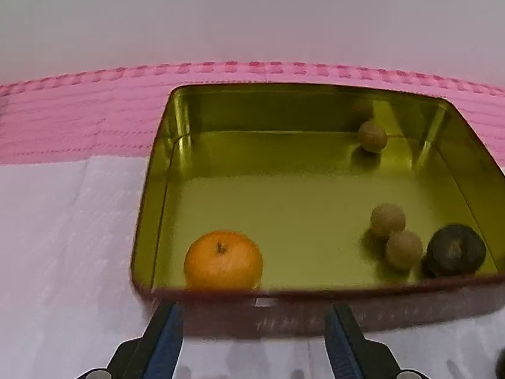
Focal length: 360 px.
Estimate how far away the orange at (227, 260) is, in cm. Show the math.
Actual size: about 4.0 cm
Edge pixels: (185, 260), (262, 260)
Apparent size = 262 - 185 = 77 px
Distance from the camera = focal length * actual size / apparent size = 360 * 4.0 / 77 = 18.7 cm
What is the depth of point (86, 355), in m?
0.172
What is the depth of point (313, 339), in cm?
18.4
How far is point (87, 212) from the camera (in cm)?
23.8
